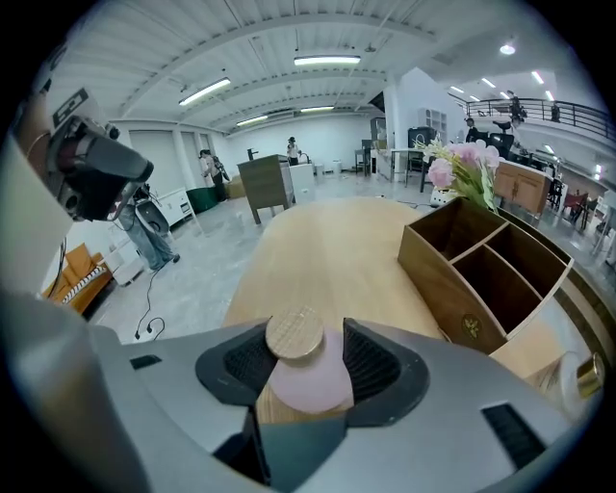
* **camera distance difference the spot at pixel (381, 190) vs the spot at pixel (412, 219):** 7.1 ft
* **camera distance difference the spot at pixel (246, 132) vs the spot at pixel (309, 197):** 6.5 ft
* **camera distance difference the spot at pixel (379, 189) vs the spot at pixel (295, 238):** 7.3 ft
* **the spot at pixel (362, 195) camera range:** 7.5 ft
* **dist the spot at pixel (381, 190) to the spot at pixel (295, 238):** 9.1 ft
